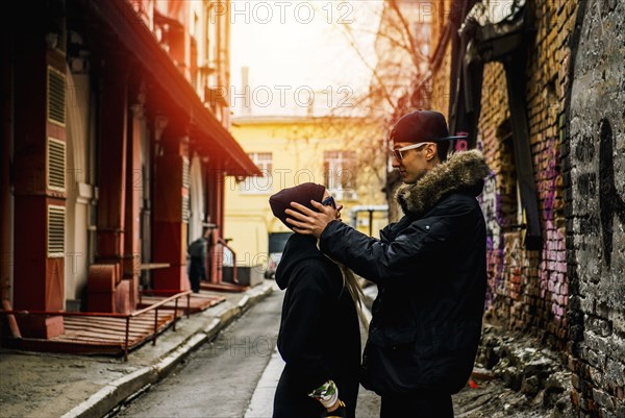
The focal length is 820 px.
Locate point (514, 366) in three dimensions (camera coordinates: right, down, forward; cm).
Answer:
(168, 131, 680)

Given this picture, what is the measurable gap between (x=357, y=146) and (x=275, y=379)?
1471 cm

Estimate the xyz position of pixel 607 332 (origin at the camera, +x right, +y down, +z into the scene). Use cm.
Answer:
(159, 66, 440)

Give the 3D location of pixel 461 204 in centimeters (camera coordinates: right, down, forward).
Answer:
(57, -2, 310)

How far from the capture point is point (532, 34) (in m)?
7.68

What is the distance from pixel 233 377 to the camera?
838 centimetres

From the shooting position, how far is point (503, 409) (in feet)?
19.2

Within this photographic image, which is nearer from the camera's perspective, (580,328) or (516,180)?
(580,328)

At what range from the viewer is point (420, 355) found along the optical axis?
116 inches

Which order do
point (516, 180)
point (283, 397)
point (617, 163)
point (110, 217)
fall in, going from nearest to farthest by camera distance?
point (283, 397) < point (617, 163) < point (516, 180) < point (110, 217)

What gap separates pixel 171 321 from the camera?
438 inches

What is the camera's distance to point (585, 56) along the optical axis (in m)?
4.84

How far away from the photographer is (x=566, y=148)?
17.5 feet

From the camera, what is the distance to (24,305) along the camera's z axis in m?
8.48

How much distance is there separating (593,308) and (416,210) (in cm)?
202

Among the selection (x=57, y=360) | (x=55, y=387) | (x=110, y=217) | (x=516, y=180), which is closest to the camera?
(x=55, y=387)

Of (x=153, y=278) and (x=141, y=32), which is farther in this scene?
(x=153, y=278)

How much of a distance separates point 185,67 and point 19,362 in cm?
1267

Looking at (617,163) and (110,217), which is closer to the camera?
(617,163)

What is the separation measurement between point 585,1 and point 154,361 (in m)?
5.66

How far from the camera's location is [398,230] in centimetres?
326

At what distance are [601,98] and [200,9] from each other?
65.2 feet

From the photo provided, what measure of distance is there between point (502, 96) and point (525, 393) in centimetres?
401
